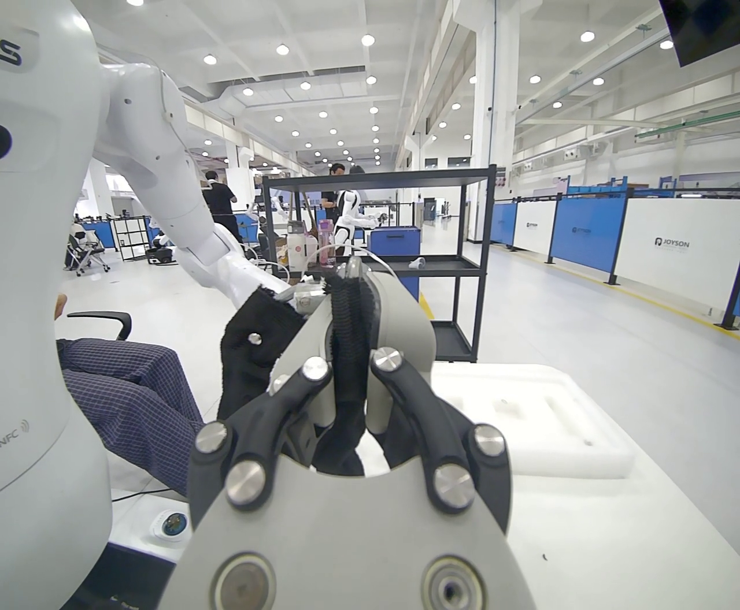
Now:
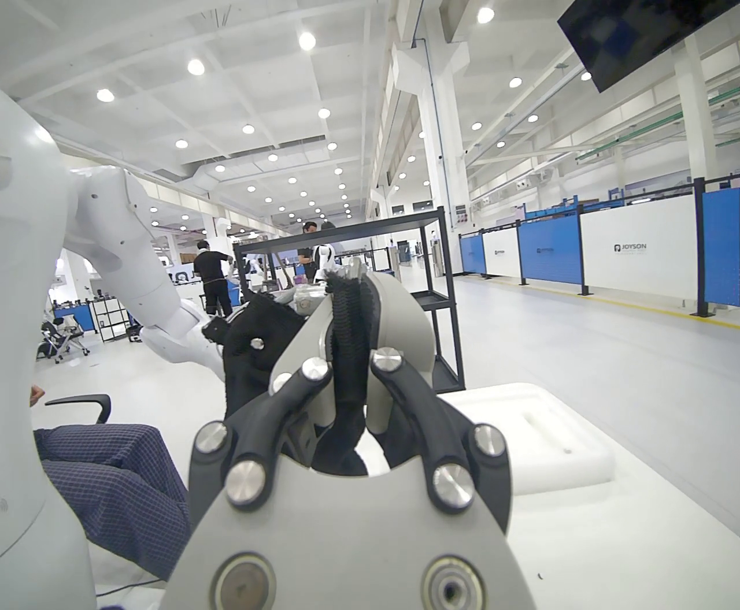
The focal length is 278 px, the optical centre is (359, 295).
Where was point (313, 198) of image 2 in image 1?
[343, 137]
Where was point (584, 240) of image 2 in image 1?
[625, 227]
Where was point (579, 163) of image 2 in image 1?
[637, 142]
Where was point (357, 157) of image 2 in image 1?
[397, 96]
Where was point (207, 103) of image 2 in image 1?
[241, 15]
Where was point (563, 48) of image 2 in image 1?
[649, 7]
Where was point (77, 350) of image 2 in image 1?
[98, 265]
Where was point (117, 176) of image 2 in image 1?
[152, 77]
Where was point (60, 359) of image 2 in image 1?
[81, 272]
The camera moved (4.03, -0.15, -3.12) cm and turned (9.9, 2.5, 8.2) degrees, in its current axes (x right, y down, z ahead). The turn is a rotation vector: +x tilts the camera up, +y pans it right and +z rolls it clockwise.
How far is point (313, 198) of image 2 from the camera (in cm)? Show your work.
In image 1: (343, 137)
Lens distortion: small
Without the rotation = (343, 137) rotated by (-9.9, -2.5, -8.2) degrees = (315, 199)
Shift in x = 315 − 313 = 2 px, too small to triangulate
Estimated depth ≈ 652.7 cm
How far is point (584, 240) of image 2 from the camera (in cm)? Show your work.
In image 1: (625, 227)
Lens distortion: too large to triangulate
Estimated depth ≈ 293.2 cm
